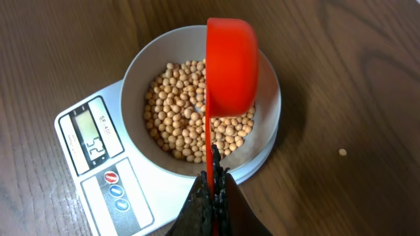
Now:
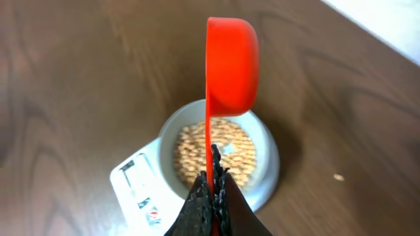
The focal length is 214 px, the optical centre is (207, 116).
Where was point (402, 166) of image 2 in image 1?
[412, 148]
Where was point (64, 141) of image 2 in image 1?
out of view
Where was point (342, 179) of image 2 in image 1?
[346, 155]
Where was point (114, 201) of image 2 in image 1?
[58, 155]
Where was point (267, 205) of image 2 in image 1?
[255, 177]
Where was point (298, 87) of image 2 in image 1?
[312, 40]
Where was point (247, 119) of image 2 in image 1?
hidden
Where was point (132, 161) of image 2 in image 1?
[86, 105]
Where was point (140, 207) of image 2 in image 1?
[92, 166]
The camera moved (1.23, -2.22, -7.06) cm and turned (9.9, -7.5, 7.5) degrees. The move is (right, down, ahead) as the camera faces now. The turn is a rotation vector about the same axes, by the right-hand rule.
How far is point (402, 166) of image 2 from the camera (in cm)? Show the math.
Match in image 1: (412, 148)
Lens distortion: small
With the camera's turn undone = (412, 148) rotated by (-9.9, 7.5, -7.5) degrees = (488, 160)
Shift in x = 488 - 402 = 86 px
Pixels from centre = 488 - 207 = 281 px
Depth = (focal length × move right - pixels from centre × move ahead) / shift = (214 × 1.23 - 281 × (-7.06)) / 86 = (263.22 - (-1983.86)) / 86 = 2247.08 / 86 = 26.1 cm
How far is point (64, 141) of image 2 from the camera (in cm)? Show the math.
Match in image 1: out of view, so can't triangulate
Depth by eye ≈ 36.5 cm
